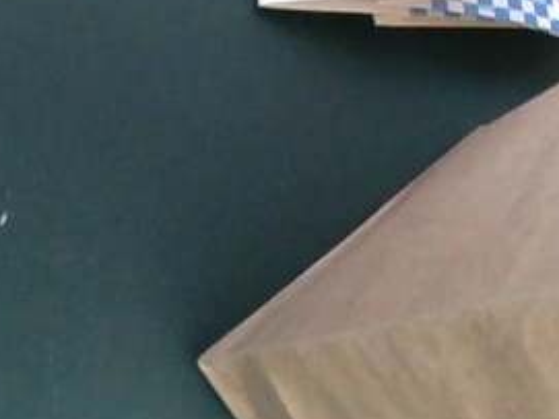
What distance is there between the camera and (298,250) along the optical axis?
46.9cm

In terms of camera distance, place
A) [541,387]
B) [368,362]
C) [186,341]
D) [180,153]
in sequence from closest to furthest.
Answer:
1. [541,387]
2. [368,362]
3. [186,341]
4. [180,153]

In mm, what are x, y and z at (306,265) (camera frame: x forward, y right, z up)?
(467, 15, -31)

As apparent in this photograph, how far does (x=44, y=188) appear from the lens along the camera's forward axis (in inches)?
16.70

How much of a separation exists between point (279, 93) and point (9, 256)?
0.627 feet

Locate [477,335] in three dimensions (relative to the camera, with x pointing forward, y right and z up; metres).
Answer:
(0.225, 0.054, -0.034)

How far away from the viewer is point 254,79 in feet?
1.634

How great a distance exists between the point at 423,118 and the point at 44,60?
24.7cm

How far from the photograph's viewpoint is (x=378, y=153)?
0.515 metres

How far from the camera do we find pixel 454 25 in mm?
579

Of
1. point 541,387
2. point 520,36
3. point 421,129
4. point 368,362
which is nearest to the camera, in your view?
point 541,387

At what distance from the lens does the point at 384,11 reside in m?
0.526

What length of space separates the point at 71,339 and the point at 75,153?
0.100 metres

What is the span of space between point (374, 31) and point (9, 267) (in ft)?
0.947

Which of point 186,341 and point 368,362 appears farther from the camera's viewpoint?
point 186,341

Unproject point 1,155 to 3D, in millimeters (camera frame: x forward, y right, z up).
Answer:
(421, -146, 28)

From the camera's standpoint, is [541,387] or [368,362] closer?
[541,387]

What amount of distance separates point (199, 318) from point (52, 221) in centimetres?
9.2

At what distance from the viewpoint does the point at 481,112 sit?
1.839 feet

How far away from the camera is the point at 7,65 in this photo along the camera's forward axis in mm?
439

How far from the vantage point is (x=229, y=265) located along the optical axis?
0.450 metres

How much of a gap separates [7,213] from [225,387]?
141mm

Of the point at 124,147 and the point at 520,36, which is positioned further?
the point at 520,36
